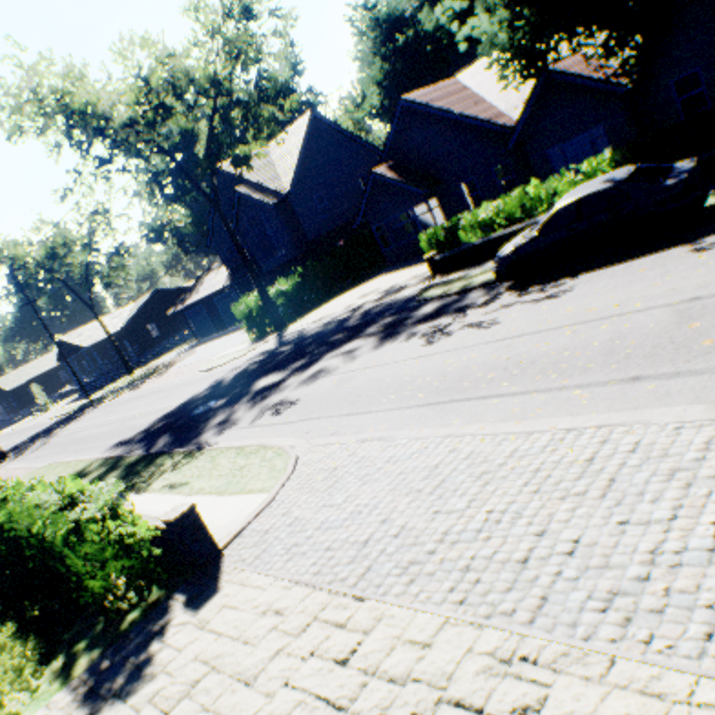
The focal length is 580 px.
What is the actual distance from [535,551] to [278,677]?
2755mm

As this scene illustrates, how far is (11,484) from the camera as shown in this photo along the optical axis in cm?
1267

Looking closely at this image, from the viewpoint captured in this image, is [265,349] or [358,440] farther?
[265,349]

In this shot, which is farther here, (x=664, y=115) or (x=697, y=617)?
(x=664, y=115)

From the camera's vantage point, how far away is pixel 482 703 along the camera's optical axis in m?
4.25

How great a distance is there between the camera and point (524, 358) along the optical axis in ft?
35.4

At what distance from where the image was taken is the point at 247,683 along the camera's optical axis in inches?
216

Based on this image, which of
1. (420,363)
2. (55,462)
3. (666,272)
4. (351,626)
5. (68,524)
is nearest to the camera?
(351,626)

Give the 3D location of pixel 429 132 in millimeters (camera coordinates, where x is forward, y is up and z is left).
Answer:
(32172, 11551, -3511)

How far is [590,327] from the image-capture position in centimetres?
1083

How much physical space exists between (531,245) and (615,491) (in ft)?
34.9

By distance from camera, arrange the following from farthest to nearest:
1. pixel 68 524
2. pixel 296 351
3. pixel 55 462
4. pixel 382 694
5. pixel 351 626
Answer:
1. pixel 55 462
2. pixel 296 351
3. pixel 68 524
4. pixel 351 626
5. pixel 382 694

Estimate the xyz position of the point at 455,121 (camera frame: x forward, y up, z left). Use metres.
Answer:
(31.13, 11.64, -4.64)

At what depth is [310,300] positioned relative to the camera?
35497 mm

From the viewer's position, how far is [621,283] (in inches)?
491

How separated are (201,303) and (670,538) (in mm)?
50501

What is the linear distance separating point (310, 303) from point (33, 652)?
2867cm

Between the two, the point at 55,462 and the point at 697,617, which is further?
the point at 55,462

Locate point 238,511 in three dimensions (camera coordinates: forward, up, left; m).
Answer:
(9.60, -2.65, 2.06)

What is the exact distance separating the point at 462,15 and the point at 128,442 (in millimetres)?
63307

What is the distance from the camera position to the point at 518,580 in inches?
210

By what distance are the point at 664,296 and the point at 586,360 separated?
2294 mm

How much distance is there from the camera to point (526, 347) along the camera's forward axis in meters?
11.3
